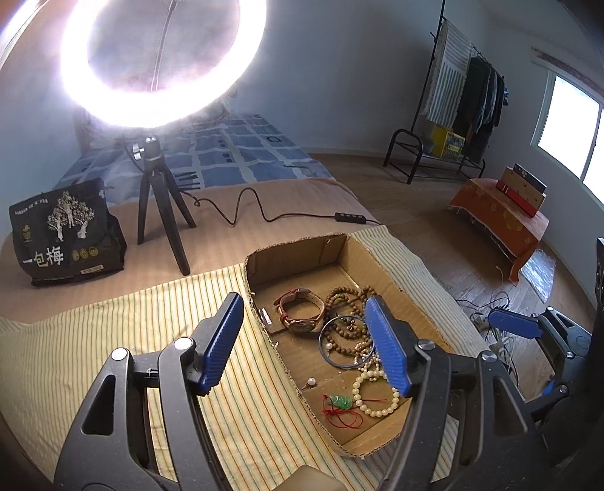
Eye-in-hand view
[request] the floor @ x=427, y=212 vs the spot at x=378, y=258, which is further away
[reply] The floor @ x=427, y=212.
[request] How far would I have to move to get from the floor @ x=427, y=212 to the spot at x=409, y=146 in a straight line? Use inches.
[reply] 29.1 inches.
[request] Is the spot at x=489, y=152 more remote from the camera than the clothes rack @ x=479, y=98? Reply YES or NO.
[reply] YES.
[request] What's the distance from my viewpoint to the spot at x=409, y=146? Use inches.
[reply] 69.1 inches.
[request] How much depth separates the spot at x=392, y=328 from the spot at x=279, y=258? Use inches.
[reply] 9.2 inches.
